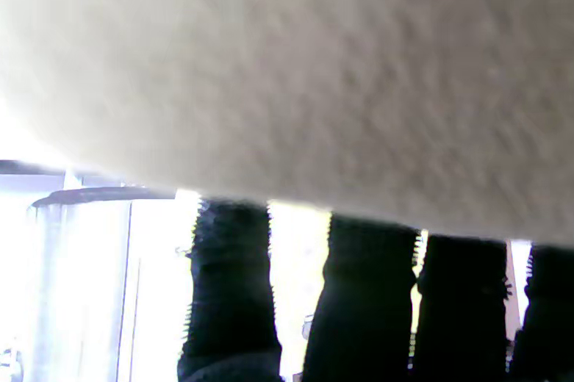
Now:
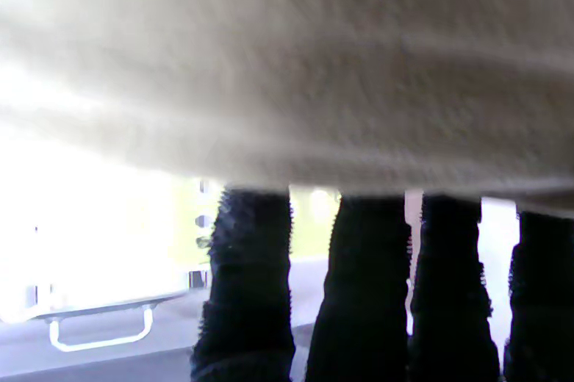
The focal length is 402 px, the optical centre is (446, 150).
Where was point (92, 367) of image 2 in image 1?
out of view
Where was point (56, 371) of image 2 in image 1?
out of view
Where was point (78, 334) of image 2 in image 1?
out of view
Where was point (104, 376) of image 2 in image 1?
out of view
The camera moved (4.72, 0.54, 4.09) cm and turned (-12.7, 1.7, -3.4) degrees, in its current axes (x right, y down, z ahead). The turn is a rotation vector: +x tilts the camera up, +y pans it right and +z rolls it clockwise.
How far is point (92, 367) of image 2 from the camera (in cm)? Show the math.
In image 1: out of view, so can't triangulate
Depth ≈ 40.9 cm
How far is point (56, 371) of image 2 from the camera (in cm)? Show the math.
In image 1: out of view, so can't triangulate
Depth ≈ 39.6 cm
